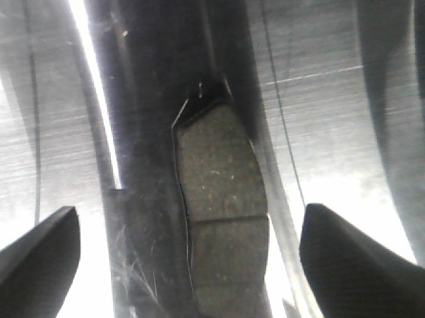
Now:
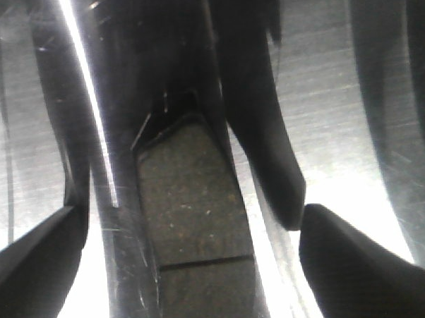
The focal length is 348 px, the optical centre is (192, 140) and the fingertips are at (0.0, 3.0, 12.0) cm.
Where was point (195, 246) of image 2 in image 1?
[221, 205]
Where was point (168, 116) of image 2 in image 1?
[202, 100]
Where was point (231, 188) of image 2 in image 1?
[251, 158]
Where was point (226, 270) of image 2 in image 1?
[245, 227]
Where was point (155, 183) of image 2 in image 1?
[192, 152]
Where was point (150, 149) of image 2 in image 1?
[188, 125]
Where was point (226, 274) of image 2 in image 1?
[245, 231]
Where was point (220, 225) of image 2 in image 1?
[242, 189]
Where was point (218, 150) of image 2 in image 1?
[242, 126]
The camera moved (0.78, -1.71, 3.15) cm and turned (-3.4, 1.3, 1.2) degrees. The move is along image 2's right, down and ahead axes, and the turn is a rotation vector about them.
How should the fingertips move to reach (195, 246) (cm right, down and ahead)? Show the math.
Same point in image 1: (221, 205)
Lens distortion: small
Without the rotation = (221, 205) rotated by (3.4, -1.3, -1.2) degrees = (214, 183)
Shift in y = 183 - 246 = -63 px
Pixels from centre = 183 - 140 = 43 px
Depth = (focal length * move down - pixels from centre * move ahead) / shift = (348 * (-1.71) - 43 * 3.15) / (-63) = (-595.08 - 135.45) / (-63) = -730.53 / (-63) = 11.6 cm
Right of the camera = (x - centre x) * depth / focal length = (195 - 192) * 11.6 / 348 = 0.1 cm
Down from the camera = (y - centre y) * depth / focal length = (246 - 140) * 11.6 / 348 = 3.5 cm
From the fingertips = (right, down, depth) - fingertips = (0.1, 3.5, 11.6) - (0.0, 3.0, 12.0) = (0.1, 0.5, -0.4) cm
Between the fingers? yes
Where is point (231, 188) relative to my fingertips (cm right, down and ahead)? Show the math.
Same point in image 1: (251, 158)
Lens distortion: small
Without the rotation = (251, 158) rotated by (3.4, -1.3, -1.2) degrees = (243, 136)
Shift in y = 136 - 188 = -52 px
Pixels from centre = 136 - 140 = -4 px
Depth = (focal length * move down - pixels from centre * move ahead) / shift = (348 * (-1.71) - (-4) * 3.15) / (-52) = (-595.08 - (-12.6)) / (-52) = -582.48 / (-52) = 11.2 cm
Right of the camera = (x - centre x) * depth / focal length = (231 - 192) * 11.2 / 348 = 1.3 cm
Down from the camera = (y - centre y) * depth / focal length = (188 - 140) * 11.2 / 348 = 1.5 cm
From the fingertips = (right, down, depth) - fingertips = (1.3, 1.5, 11.2) - (0.0, 3.0, 12.0) = (1.3, -1.5, -0.8) cm
Between the fingers? maybe
